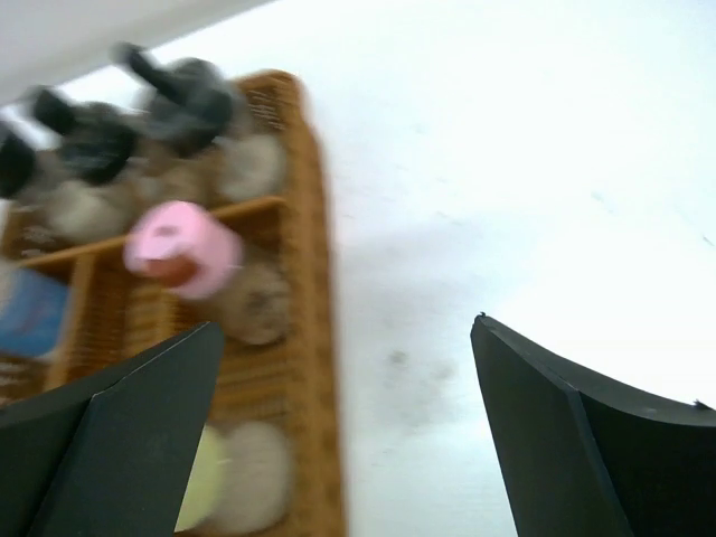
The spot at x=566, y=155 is 0 mm above the table.
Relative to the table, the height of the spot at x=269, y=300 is 27 mm.
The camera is 283 mm above the table.
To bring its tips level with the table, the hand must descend 147 mm.
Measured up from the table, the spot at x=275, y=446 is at 26 mm.
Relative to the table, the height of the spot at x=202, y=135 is 107 mm.
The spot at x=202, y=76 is 122 mm above the table.
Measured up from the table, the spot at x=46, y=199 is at 84 mm.
